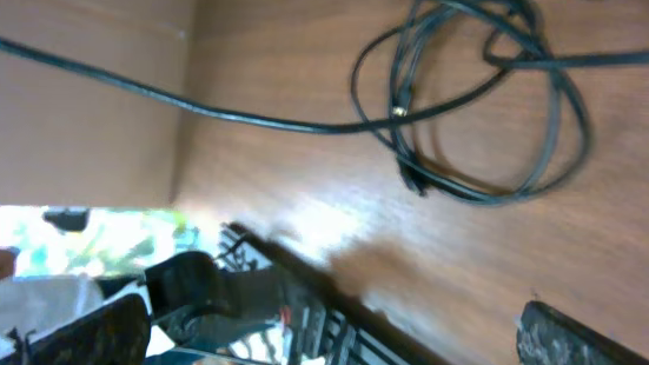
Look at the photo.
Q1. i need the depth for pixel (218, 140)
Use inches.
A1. Around 28.2 in

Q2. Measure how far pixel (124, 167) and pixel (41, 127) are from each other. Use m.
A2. Around 0.170 m

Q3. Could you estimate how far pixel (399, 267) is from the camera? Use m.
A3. Around 0.361 m

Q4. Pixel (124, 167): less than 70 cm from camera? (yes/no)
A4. No

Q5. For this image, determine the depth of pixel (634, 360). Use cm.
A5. Around 6.2 cm

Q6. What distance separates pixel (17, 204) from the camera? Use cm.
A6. Around 78.3 cm

